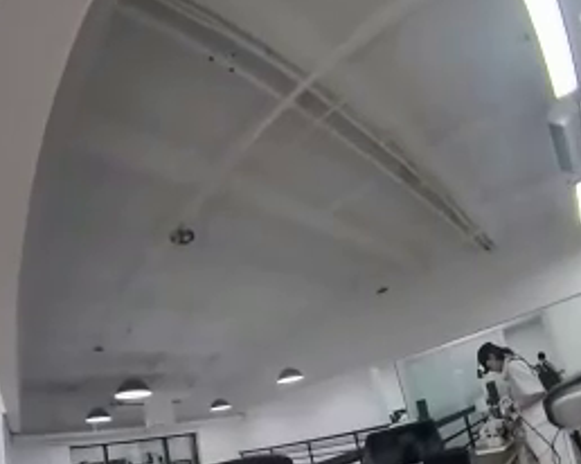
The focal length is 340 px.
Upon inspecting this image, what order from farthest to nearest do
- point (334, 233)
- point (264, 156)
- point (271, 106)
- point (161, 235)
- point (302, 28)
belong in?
point (334, 233)
point (161, 235)
point (264, 156)
point (271, 106)
point (302, 28)

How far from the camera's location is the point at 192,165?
9.815 ft

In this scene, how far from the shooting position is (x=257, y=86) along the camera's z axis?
7.591ft

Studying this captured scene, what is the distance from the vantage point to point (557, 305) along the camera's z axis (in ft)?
13.572

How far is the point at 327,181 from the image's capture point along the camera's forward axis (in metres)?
3.538

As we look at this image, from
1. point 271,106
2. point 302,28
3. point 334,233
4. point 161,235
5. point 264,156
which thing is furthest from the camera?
point 334,233

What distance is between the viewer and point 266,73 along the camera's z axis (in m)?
2.278

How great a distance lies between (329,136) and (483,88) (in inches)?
52.50

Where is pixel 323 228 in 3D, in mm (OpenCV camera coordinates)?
(390, -47, 4138)

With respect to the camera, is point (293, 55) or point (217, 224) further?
point (217, 224)

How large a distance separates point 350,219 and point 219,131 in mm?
1990

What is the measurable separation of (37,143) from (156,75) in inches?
57.77

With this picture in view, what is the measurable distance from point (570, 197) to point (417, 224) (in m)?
2.251

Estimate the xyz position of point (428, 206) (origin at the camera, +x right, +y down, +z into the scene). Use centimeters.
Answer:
(160.5, -35.5, 389.7)

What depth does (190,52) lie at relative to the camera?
217.7 cm

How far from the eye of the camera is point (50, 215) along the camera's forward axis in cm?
291.8

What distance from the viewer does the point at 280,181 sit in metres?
3.397

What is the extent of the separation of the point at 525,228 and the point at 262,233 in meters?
4.072

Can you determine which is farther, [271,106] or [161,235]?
[161,235]

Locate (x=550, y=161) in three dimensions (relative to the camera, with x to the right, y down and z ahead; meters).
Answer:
(2.891, -0.990, 3.386)

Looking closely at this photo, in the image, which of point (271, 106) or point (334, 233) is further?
point (334, 233)

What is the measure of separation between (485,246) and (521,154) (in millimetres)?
2039

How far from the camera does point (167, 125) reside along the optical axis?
260.2 centimetres
